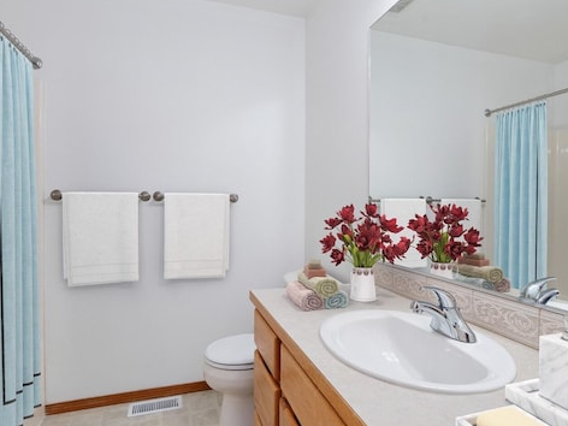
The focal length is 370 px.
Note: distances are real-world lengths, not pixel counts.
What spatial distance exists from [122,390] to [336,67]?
219cm

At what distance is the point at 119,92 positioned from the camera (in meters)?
2.13

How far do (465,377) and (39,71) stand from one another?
2.38m

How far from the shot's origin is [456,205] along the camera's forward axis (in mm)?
1254

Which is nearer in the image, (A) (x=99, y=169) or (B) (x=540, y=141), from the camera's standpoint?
(B) (x=540, y=141)

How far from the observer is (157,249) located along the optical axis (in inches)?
87.5

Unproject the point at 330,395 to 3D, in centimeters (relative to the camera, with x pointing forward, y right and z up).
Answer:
(76, 10, -37)

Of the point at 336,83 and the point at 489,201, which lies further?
the point at 336,83

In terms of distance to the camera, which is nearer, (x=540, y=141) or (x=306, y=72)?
(x=540, y=141)

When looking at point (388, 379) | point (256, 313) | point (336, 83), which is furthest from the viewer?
point (336, 83)

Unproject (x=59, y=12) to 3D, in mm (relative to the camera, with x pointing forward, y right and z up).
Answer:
(2030, -1211, 1084)

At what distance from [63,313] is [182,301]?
0.63 metres

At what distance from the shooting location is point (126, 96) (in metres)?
2.14

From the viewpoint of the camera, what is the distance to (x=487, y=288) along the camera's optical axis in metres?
1.09

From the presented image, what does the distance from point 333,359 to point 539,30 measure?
1031mm

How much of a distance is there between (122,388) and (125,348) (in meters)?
0.23

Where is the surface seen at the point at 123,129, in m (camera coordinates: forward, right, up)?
(2.14, -0.91, 0.48)

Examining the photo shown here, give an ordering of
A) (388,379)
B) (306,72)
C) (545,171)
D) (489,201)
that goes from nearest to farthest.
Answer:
(388,379) → (545,171) → (489,201) → (306,72)

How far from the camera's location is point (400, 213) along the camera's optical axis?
1519 millimetres

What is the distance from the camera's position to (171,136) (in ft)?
7.27

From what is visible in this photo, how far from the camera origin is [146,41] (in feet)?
7.12

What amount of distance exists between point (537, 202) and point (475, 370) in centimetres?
49

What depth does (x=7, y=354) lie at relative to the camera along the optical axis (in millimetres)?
1480
